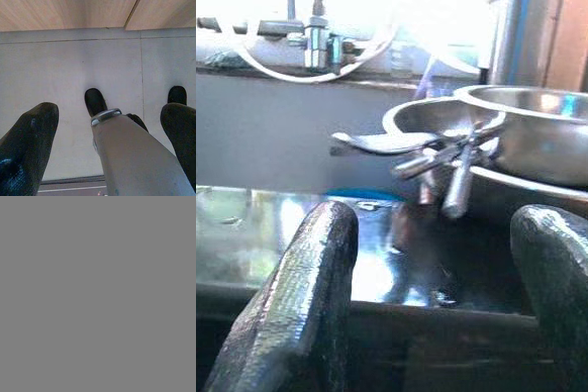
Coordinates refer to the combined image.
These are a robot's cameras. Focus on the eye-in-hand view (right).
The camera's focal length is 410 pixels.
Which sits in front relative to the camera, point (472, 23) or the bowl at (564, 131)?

the bowl at (564, 131)

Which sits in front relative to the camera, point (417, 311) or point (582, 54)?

point (417, 311)

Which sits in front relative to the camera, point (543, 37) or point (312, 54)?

point (543, 37)

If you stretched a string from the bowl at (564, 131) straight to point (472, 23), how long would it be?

about 429 mm

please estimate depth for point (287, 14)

about 565 mm

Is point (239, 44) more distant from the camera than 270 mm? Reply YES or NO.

YES

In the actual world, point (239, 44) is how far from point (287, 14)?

about 79 mm

